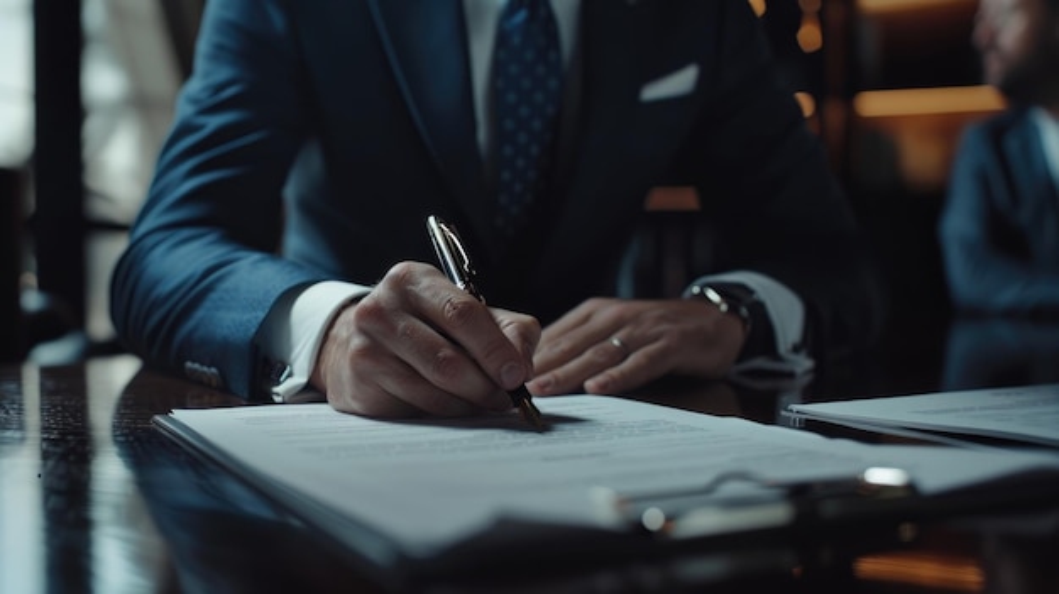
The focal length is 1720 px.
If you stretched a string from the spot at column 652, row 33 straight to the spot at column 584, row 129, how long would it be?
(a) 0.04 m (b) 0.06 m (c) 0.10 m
c
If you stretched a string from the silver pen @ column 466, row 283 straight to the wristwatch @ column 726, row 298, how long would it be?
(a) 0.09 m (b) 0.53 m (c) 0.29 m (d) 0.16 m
c
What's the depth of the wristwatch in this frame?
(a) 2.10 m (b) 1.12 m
b
